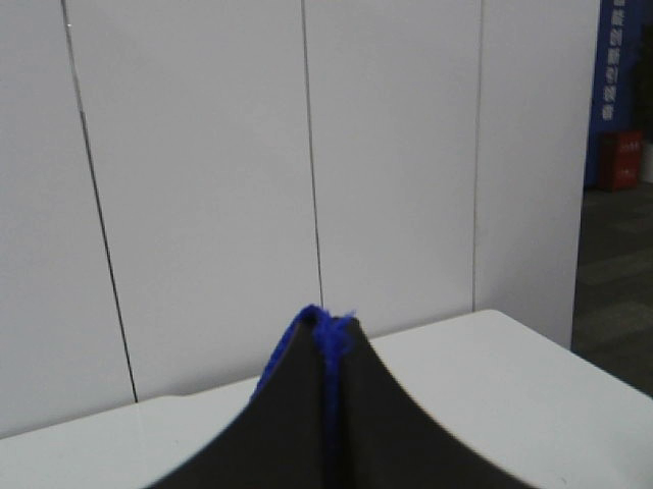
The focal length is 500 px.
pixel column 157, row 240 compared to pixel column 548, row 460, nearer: pixel column 548, row 460
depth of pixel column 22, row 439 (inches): 36.1
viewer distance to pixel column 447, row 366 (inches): 40.9
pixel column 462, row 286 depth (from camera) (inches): 51.3
